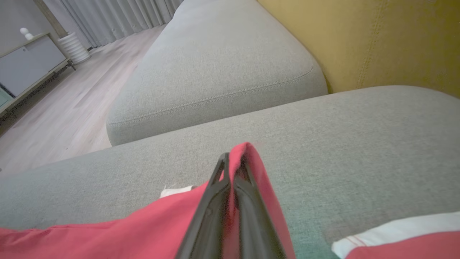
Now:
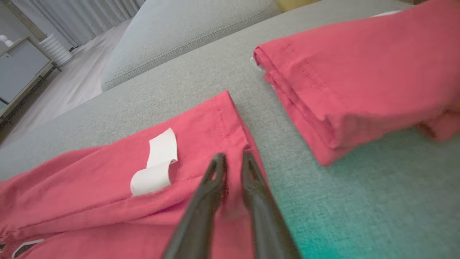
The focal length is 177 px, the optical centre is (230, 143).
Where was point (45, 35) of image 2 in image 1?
[66, 32]
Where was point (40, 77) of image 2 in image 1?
[53, 73]
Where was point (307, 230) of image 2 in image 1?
out of view
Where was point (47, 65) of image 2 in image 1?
[62, 62]
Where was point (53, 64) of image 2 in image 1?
[68, 61]
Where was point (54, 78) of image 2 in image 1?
[67, 76]
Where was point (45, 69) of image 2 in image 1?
[59, 66]
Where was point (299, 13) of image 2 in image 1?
[368, 114]
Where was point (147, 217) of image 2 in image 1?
out of view
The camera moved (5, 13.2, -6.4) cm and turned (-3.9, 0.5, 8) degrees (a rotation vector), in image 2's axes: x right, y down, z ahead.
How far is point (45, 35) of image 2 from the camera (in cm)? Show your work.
Match in image 1: (66, 32)
Lens distortion: too large to triangulate
Depth ≈ 229.9 cm
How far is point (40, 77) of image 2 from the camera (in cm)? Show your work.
Match in image 1: (53, 73)
Lens distortion: too large to triangulate
Depth ≈ 202.0 cm
